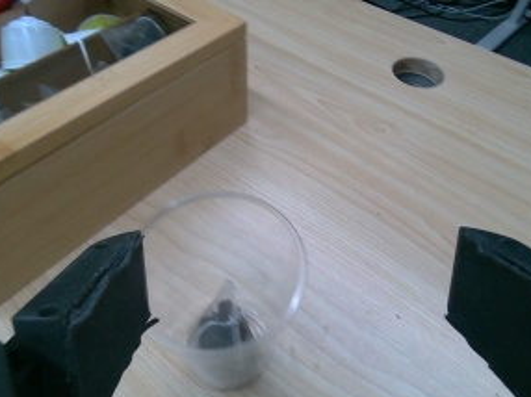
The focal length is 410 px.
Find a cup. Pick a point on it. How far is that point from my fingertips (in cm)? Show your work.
Where the fingertips would meet: at (296, 246), depth ~ 11.2 cm
Cup: at (32, 39), depth ~ 27.8 cm
Forward = object depth - fingertip depth = 27.8 - 11.2 = 16.6 cm
Right of the fingertips ~ -17.0 cm
Down from the fingertips ~ -13.4 cm
Distance = sqrt(forward**2 + right**2 + down**2) = sqrt(16.6**2 + (-17.0)**2 + (-13.4)**2) = 27.3 cm
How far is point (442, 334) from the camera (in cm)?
23.7
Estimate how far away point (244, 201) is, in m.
0.177
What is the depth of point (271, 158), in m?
0.316
